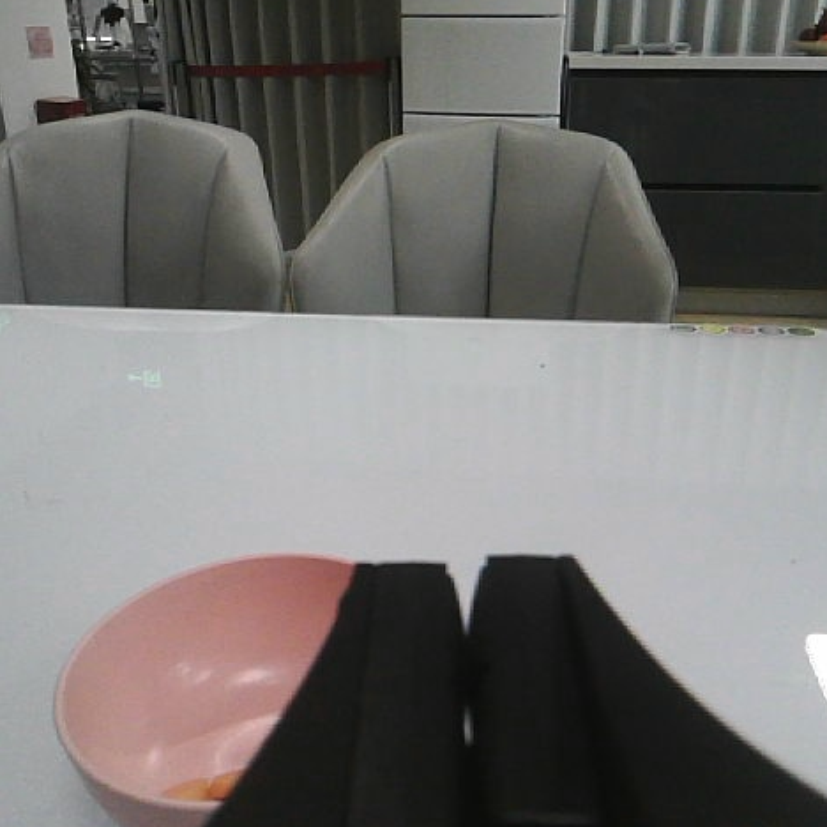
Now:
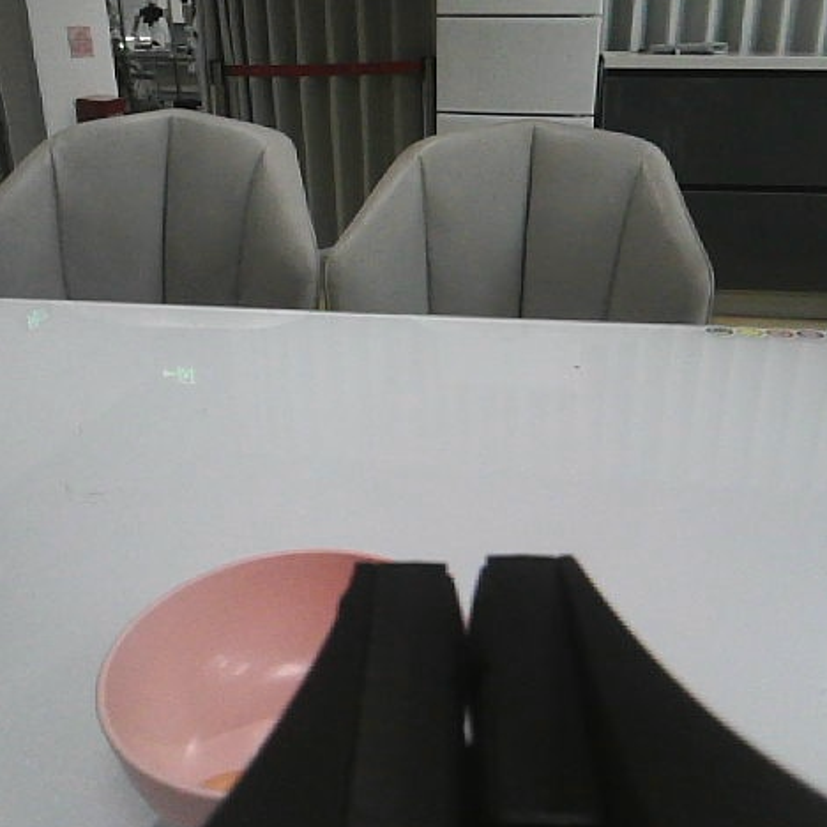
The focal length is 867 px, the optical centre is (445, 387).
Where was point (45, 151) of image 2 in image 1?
[2, 153]
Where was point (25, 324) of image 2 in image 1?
out of view
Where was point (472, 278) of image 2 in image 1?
[439, 278]
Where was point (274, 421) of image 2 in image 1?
[239, 424]
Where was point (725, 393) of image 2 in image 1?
[689, 389]
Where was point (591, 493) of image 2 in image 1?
[557, 492]
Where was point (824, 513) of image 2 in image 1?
[786, 507]
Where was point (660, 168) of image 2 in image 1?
[622, 168]
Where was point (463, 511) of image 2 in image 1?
[430, 512]
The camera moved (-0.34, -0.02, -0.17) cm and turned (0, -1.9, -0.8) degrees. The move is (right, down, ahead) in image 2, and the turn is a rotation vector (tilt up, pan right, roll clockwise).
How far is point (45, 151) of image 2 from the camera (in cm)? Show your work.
Same point in image 1: (2, 153)
Lens distortion: small
Corrected for the turn = (2, 153) rotated by (0, 1.9, 0.8) degrees = (41, 151)
Shift in x = 41 - 45 = -4 px, too small to triangulate
Depth ~ 118.8 cm
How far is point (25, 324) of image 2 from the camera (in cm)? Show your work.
Same point in image 1: out of view, so can't triangulate
Depth ~ 87.0 cm
